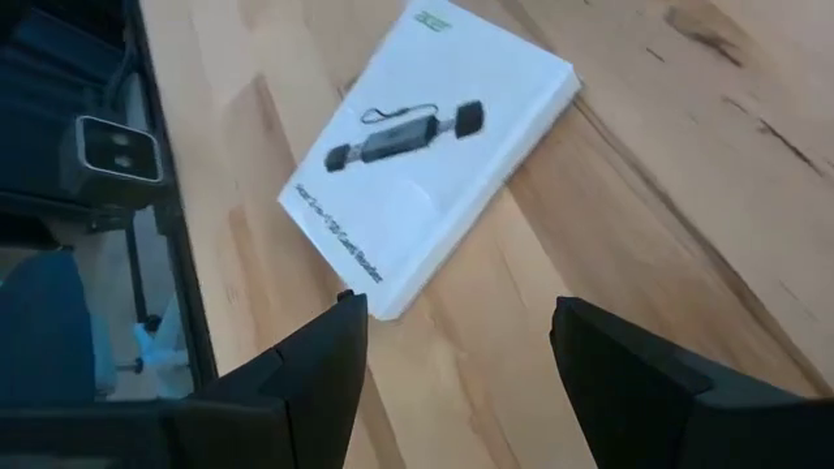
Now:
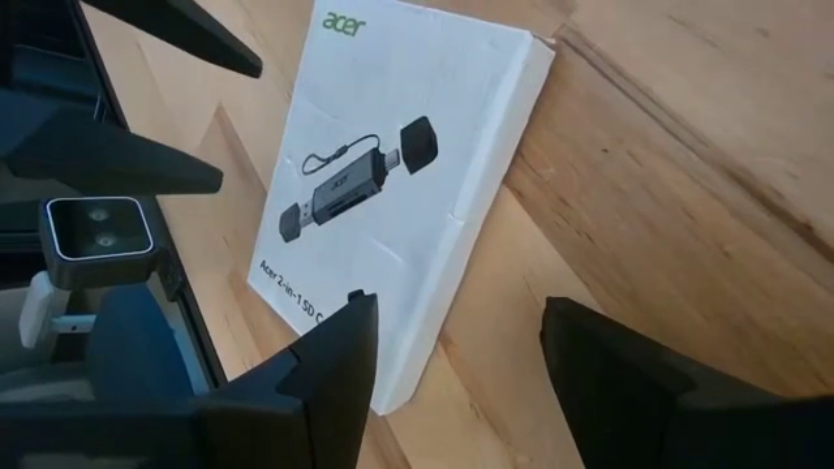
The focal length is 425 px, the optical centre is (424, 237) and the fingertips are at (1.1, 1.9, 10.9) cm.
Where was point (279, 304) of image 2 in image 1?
[305, 220]
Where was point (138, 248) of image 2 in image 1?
[149, 176]
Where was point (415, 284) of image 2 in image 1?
[433, 222]
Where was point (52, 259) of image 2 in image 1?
[72, 163]
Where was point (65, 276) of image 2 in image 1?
[80, 182]
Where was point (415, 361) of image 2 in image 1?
[410, 288]
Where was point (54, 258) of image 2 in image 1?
[74, 162]
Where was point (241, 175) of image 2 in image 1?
[267, 128]
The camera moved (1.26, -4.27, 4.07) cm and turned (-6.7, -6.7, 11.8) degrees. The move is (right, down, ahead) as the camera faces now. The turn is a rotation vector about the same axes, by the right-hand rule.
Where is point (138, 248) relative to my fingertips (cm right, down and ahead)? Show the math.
Same point in image 1: (149, 176)
Lens distortion: small
With the camera's turn undone = (149, 176) rotated by (6.7, 6.7, -11.8) degrees = (200, 181)
Parallax in y = 181 − 248 = -67 px
Pixels from centre = 181 − 237 = -56 px
Depth = (focal length × move down − pixels from centre × move ahead) ÷ parallax = (425 × (-4.27) − (-56) × 4.07) ÷ (-67) = (-1814.75 − (-227.92)) ÷ (-67) = -1586.83 ÷ (-67) = 23.7 cm
Right of the camera ≈ -16.2 cm
Down from the camera ≈ 0.6 cm
Offset = (right, down, depth) − fingertips = (-16.2, 0.6, 23.7) − (1.1, 1.9, 10.9) = (-17.3, -1.3, 12.8) cm
Between the fingers? no
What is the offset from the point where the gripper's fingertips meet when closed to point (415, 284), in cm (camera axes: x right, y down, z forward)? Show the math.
Same point in image 1: (433, 222)
Lens distortion: small
With the camera's turn undone = (433, 222) rotated by (6.7, 6.7, -11.8) degrees = (475, 165)
Parallax in y = 165 − 284 = -119 px
Pixels from centre = 165 − 237 = -72 px
Depth = (focal length × move down − pixels from centre × move ahead) ÷ parallax = (425 × (-4.27) − (-72) × 4.07) ÷ (-119) = (-1814.75 − (-293.04)) ÷ (-119) = -1521.71 ÷ (-119) = 12.8 cm
Right of the camera = (x − centre x) × depth ÷ focal length = (415 − 424) × 12.8 ÷ 425 = -0.3 cm
Down from the camera = (y − centre y) × depth ÷ focal length = (284 − 237) × 12.8 ÷ 425 = 1.4 cm
Offset = (right, down, depth) − fingertips = (-0.3, 1.4, 12.8) − (1.1, 1.9, 10.9) = (-1.4, -0.5, 1.9) cm
Between the fingers? no
